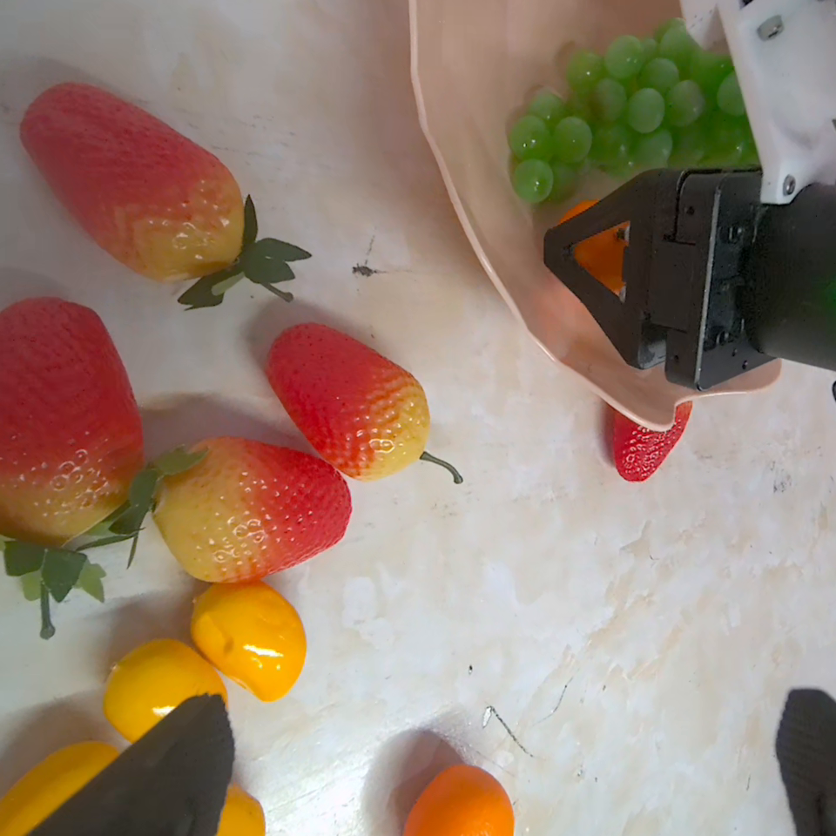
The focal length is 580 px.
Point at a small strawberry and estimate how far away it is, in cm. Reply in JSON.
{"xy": [151, 194], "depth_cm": 15.9}
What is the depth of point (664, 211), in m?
0.198
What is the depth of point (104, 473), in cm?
14.8
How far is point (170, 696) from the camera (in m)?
0.159
